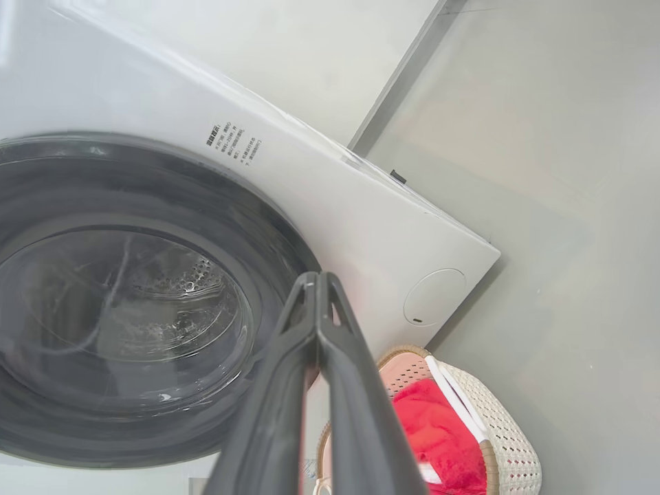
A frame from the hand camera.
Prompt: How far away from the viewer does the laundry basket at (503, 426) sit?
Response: Around 400 millimeters

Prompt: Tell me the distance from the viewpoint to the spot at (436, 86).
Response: Around 943 millimeters

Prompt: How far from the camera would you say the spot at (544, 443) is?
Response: Around 409 millimeters

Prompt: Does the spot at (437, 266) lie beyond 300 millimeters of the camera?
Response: Yep

